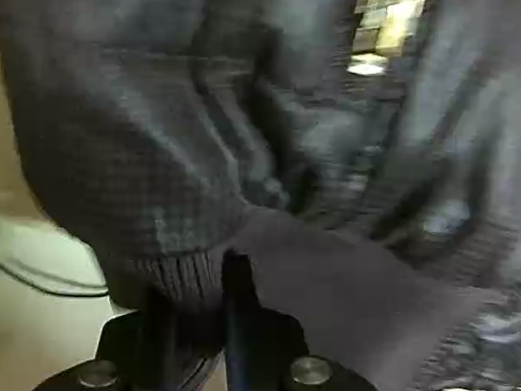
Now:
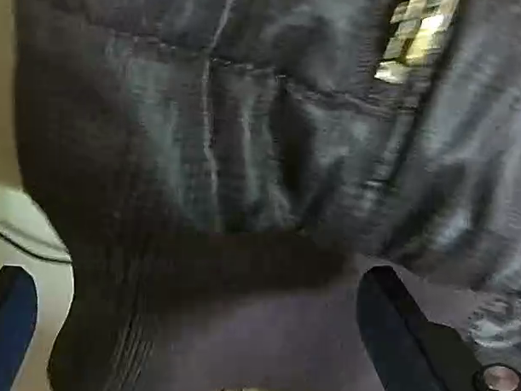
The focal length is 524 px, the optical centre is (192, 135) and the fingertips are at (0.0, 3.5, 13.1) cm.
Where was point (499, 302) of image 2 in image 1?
[503, 295]
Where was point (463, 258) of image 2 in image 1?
[462, 250]
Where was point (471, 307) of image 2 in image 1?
[475, 303]
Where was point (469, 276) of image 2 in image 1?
[470, 270]
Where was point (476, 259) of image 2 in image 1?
[474, 250]
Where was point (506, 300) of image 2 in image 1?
[510, 292]
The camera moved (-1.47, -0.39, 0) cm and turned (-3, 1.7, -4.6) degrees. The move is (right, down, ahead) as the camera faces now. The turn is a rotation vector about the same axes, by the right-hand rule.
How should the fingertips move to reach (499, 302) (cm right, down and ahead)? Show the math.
In image 1: (503, 295)
Lens distortion: too large to triangulate
Depth ~ 17.9 cm
Right of the camera ~ 12.5 cm
Down from the camera ~ 6.8 cm
From the fingertips = (right, down, depth) - fingertips = (12.5, 6.8, 17.9) - (0.0, 3.5, 13.1) = (12.5, 3.3, 4.8) cm
Between the fingers? no
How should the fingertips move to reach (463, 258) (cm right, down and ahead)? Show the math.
In image 1: (462, 250)
Lens distortion: too large to triangulate
Depth ~ 14.8 cm
Right of the camera ~ 8.7 cm
Down from the camera ~ 3.9 cm
From the fingertips = (right, down, depth) - fingertips = (8.7, 3.9, 14.8) - (0.0, 3.5, 13.1) = (8.7, 0.4, 1.7) cm
Between the fingers? no
